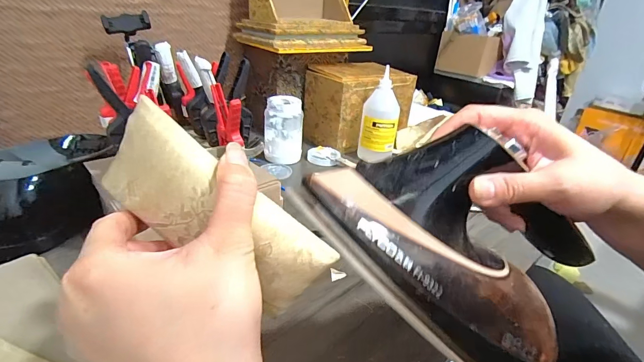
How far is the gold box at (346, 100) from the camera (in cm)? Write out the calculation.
Edge pixels: (303, 106), (411, 106)
Real size ≈ 26.3 cm
Size in pixels = 411 − 303 = 108 px
Focal length ≈ 350 px
Distance = focal length × real size ÷ size in pixels = 350 × 26.3 ÷ 108 = 85.2 cm
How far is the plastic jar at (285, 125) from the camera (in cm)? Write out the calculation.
Edge pixels: (284, 95), (283, 164)
Real size ≈ 14.4 cm
Size in pixels = √((284 − 283)² + (164 − 95)²) = 69 px
Distance = focal length × real size ÷ size in pixels = 350 × 14.4 ÷ 69 = 73.0 cm
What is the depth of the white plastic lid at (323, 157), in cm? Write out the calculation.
Edge pixels: (307, 152), (341, 157)
Real size ≈ 7.4 cm
Size in pixels = √((341 − 307)² + (157 − 152)²) = 34 px
Distance = focal length × real size ÷ size in pixels = 350 × 7.4 ÷ 34 = 76.2 cm
